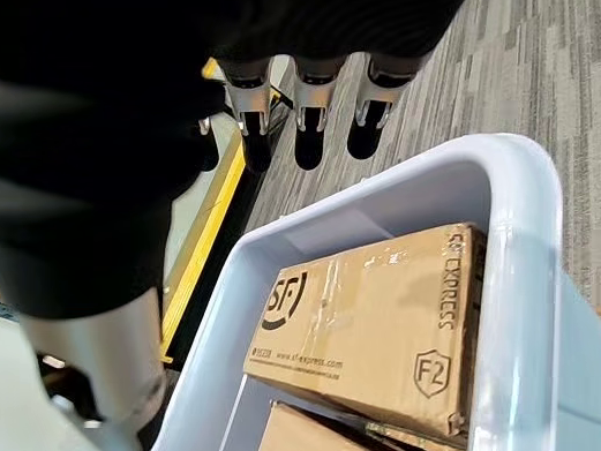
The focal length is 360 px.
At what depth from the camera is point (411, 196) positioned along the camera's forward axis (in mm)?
216

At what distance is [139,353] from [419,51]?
88 mm

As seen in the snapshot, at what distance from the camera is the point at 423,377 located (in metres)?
0.173

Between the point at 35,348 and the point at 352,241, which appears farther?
the point at 352,241

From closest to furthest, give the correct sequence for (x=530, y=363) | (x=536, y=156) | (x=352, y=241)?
(x=530, y=363) → (x=536, y=156) → (x=352, y=241)

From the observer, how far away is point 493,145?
16.3 cm

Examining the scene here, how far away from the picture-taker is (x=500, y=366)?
11.9 centimetres

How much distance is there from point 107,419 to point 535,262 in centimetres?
13.8

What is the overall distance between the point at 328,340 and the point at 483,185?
13.8cm

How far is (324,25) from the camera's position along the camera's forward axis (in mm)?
72

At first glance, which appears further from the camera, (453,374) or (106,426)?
(453,374)

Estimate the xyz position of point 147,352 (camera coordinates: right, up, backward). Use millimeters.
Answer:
(-31, -26, -73)

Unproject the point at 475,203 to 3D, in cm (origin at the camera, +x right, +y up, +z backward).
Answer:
(9.2, 1.1, -19.3)

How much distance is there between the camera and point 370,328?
8.56 inches

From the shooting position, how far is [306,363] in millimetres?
256

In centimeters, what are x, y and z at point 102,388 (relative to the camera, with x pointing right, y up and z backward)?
(-3.9, -3.2, -7.1)

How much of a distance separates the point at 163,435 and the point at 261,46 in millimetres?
370

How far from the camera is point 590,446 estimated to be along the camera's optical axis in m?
0.154

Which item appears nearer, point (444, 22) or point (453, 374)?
point (444, 22)

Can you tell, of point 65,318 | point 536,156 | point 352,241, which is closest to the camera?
point 65,318

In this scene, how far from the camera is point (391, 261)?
0.752 feet

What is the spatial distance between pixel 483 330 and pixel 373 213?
0.128 metres
